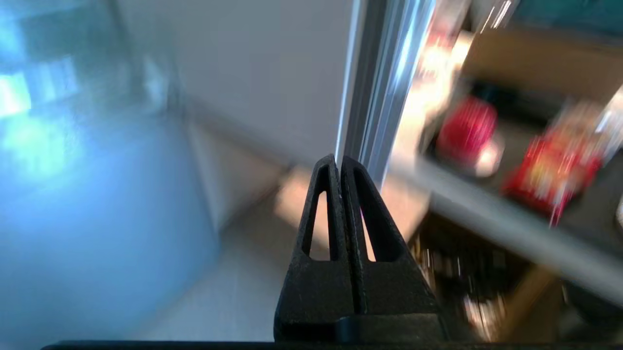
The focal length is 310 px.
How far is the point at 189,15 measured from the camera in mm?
455

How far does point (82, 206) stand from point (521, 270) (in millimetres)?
1479

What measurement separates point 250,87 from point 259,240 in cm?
102.3

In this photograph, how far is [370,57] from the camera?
13.05 inches

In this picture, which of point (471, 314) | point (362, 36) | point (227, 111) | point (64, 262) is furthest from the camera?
point (471, 314)

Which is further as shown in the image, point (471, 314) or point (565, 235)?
point (471, 314)

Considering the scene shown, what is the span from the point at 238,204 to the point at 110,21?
0.889m

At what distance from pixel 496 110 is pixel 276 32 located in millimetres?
501

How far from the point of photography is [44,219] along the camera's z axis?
2.198ft

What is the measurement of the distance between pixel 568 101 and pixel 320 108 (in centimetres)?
54.1

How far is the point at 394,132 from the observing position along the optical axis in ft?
1.461

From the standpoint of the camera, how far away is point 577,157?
47.8cm

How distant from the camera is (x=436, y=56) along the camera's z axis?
774mm

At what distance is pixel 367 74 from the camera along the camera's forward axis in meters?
0.346

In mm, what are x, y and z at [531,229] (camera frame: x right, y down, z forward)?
(305, 74, 426)

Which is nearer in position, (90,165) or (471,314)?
(90,165)

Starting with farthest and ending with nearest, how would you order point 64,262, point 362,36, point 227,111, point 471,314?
point 471,314, point 64,262, point 227,111, point 362,36

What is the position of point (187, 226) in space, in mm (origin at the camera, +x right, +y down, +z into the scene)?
(-411, 169, 1049)

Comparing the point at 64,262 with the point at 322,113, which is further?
the point at 64,262

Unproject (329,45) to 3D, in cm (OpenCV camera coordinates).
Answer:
(2.1, -14.4, 34.7)

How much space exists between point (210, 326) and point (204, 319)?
0.035 meters

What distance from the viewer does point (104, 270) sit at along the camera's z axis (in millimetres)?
857

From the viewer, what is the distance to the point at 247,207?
1474 mm
